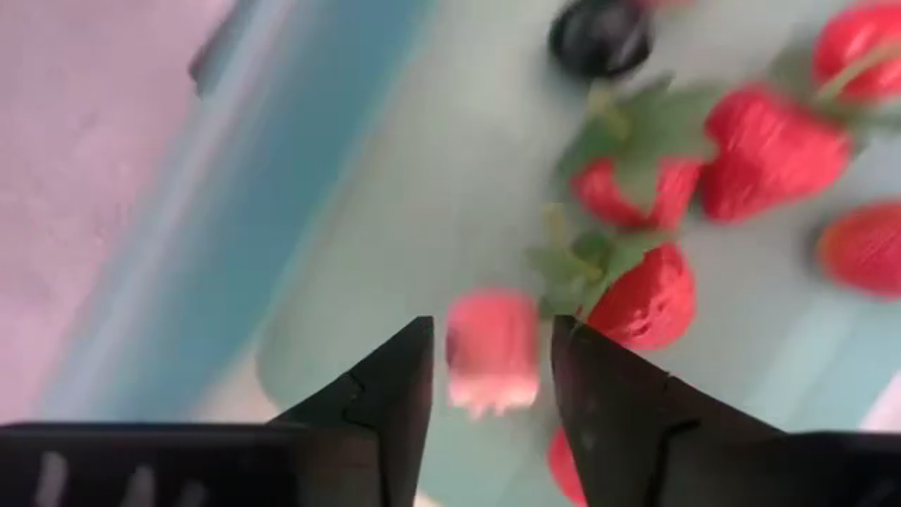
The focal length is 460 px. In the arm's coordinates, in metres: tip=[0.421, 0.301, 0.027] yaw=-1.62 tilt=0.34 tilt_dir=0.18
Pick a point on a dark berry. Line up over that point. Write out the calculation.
Dark berry: pixel (601, 35)
Where the gripper would land: (496, 337)
Offset right in the picture ≈ 0.027 m
Offset up in the picture ≈ 0.076 m
Picture right, in the arm's axes = (cos(yaw), sin(yaw)) = (cos(-1.62), sin(-1.62)) = (-0.049, -0.999)
Picture up, in the arm's axes = (-sin(yaw), cos(yaw)) = (0.999, -0.049)
Move = offset right · picture right + offset up · picture up = 0.027 · (-0.049, -0.999) + 0.076 · (0.999, -0.049) = (0.075, -0.031) m
New position = tip + move = (0.421, 0.301) + (0.075, -0.031) = (0.496, 0.270) m
Distance to move = √(0.075² + (-0.031)²) = 0.081 m
Already lined up (within 0.02 m)? 0.081 ≥ 0.02, so no
